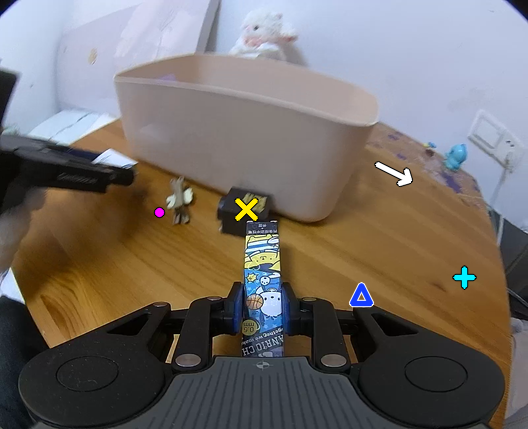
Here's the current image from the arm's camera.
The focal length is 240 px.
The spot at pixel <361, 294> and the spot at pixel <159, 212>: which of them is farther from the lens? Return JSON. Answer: {"estimate": "spot at pixel <159, 212>"}
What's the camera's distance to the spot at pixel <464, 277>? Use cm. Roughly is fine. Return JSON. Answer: {"estimate_cm": 22}
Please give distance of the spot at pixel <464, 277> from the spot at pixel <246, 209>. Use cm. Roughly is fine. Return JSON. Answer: {"estimate_cm": 27}
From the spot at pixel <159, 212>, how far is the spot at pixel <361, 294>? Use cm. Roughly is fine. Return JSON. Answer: {"estimate_cm": 20}
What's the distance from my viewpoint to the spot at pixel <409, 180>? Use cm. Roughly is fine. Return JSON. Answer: {"estimate_cm": 35}
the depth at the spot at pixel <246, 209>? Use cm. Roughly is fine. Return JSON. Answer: {"estimate_cm": 20}
